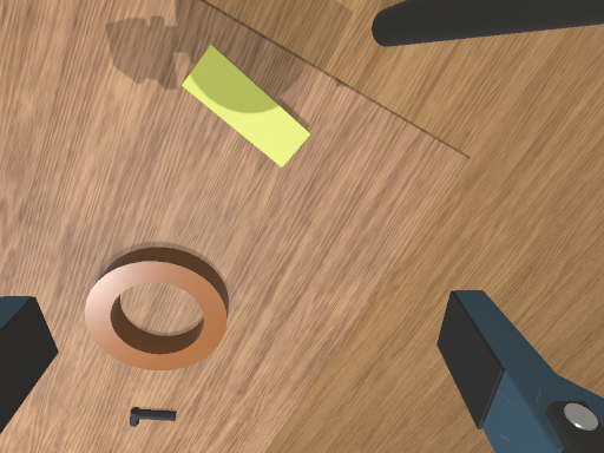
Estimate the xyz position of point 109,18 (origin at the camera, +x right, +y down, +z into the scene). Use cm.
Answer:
(-12.5, -13.5, 23.5)

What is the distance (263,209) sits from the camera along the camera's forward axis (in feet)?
0.992

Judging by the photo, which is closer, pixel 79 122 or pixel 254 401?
pixel 79 122

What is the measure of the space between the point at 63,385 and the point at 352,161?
351mm

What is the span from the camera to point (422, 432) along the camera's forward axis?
1.659 m

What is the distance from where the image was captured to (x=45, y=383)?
13.86 inches

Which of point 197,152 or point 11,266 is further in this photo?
point 11,266

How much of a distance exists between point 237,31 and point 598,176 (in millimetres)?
1407

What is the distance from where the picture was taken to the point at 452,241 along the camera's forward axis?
124.4 centimetres

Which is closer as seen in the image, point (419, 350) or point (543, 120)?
point (543, 120)

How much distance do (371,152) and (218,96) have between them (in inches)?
4.93

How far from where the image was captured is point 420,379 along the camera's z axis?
4.957 ft

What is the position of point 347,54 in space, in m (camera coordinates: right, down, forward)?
(0.121, -0.457, 0.962)

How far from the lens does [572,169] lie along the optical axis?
1181mm

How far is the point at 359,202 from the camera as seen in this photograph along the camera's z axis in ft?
1.016

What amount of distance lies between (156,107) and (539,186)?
1.291m

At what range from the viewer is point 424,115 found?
41.40 inches

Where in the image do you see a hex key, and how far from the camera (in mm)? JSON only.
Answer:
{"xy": [150, 415], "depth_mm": 375}

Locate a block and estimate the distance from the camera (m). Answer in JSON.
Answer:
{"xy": [245, 106], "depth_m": 0.251}
